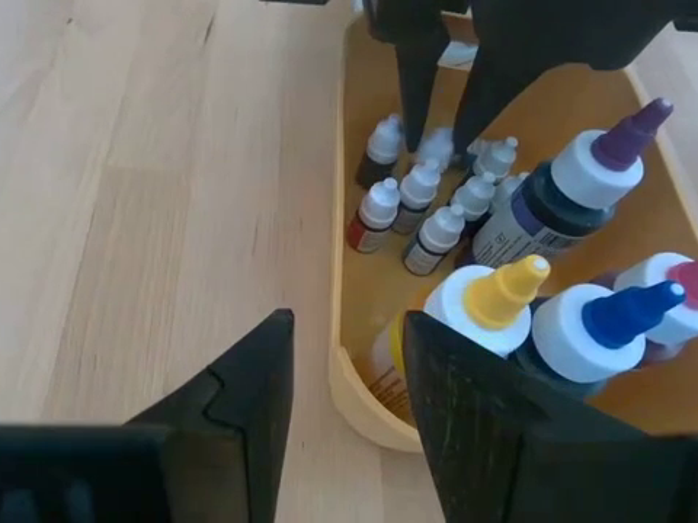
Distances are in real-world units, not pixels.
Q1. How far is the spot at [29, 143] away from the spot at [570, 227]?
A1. That's roughly 26.4 centimeters.

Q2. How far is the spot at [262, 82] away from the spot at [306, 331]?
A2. That's roughly 17.1 centimeters.

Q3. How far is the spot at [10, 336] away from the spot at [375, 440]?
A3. That's roughly 15.9 centimeters.

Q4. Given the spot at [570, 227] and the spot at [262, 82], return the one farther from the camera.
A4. My answer is the spot at [262, 82].

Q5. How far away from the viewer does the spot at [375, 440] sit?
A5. 18.8 centimeters or so.

